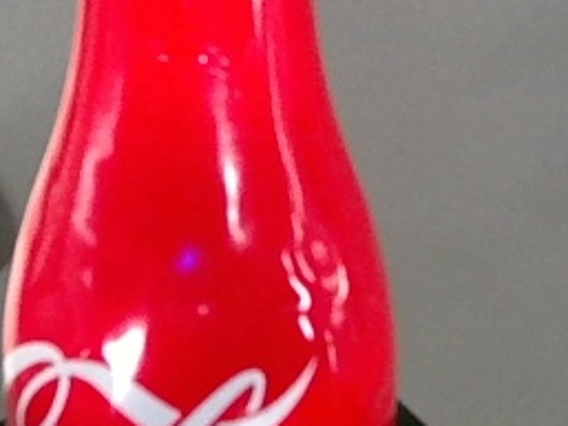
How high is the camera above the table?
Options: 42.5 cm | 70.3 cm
42.5 cm
